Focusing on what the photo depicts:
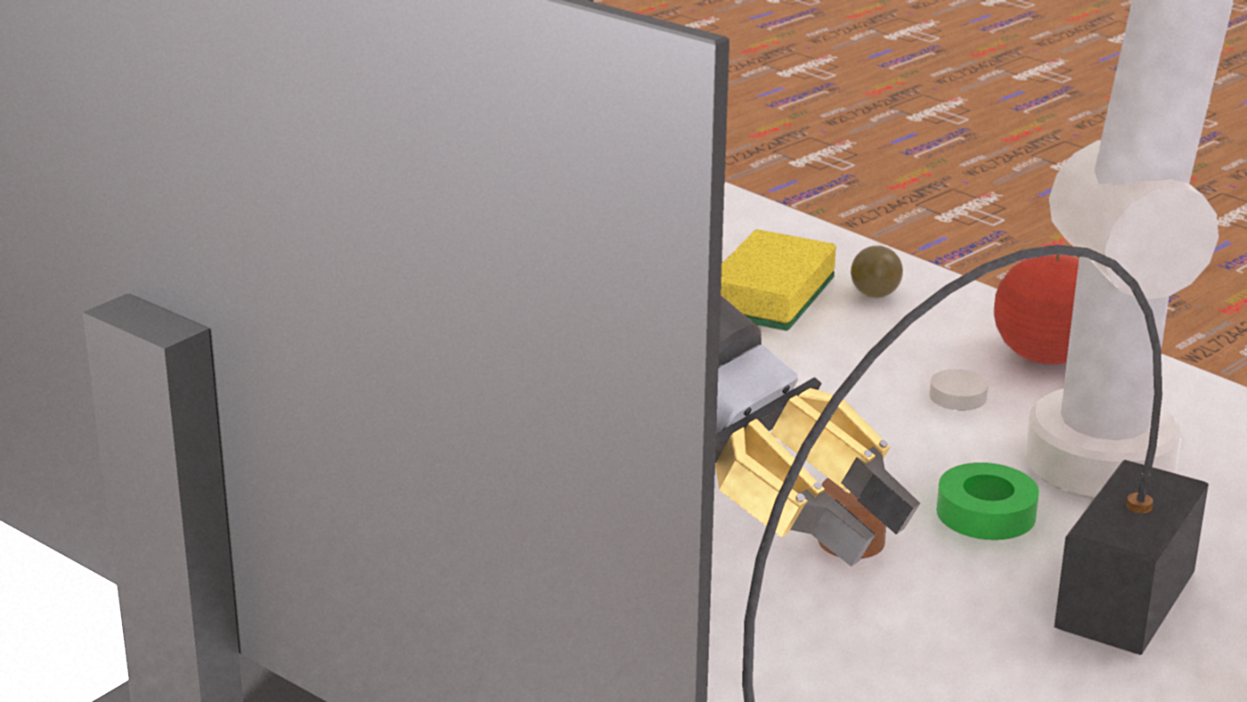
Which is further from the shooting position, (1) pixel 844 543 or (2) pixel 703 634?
(1) pixel 844 543

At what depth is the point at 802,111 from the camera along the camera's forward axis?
3.66 m

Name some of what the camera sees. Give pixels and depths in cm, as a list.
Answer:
- ball (876, 271): 155.9 cm
- cap (958, 389): 143.0 cm

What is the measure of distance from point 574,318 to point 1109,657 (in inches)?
21.11

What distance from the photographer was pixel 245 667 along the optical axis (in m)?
1.14

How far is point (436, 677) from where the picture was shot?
0.90m

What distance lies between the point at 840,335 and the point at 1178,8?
0.41m

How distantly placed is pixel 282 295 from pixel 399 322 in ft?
0.23

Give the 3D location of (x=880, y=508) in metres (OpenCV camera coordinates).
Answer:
(0.131, 0.080, 1.064)

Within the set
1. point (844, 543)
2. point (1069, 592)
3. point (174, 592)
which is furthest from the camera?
point (1069, 592)

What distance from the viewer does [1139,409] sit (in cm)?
131.7

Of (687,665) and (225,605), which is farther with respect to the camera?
(225,605)

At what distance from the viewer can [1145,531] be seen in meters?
1.17

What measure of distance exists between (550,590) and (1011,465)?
1.983ft

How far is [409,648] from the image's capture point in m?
0.90

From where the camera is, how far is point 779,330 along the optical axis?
5.033 feet

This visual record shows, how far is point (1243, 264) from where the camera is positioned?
10.218ft

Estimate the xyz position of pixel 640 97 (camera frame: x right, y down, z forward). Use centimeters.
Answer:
(0.6, -8.6, 70.5)
